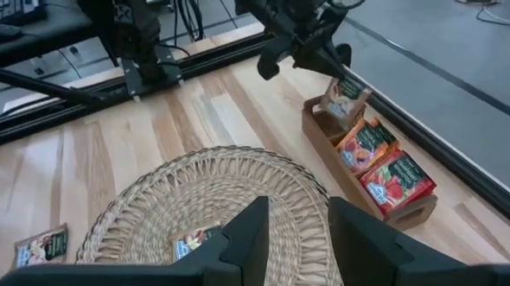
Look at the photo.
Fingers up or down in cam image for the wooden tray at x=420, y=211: down
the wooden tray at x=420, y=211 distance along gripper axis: 211 millimetres
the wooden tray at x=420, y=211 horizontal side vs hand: right
